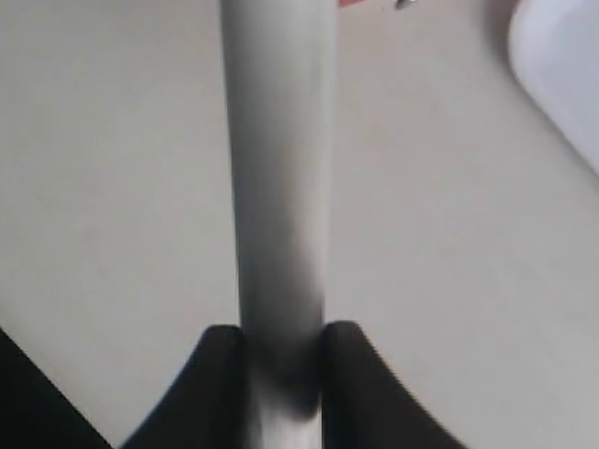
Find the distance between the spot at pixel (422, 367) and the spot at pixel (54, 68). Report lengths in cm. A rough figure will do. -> 21
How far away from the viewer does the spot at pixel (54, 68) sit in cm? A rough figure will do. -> 30
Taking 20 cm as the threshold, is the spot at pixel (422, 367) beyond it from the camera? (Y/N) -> Y
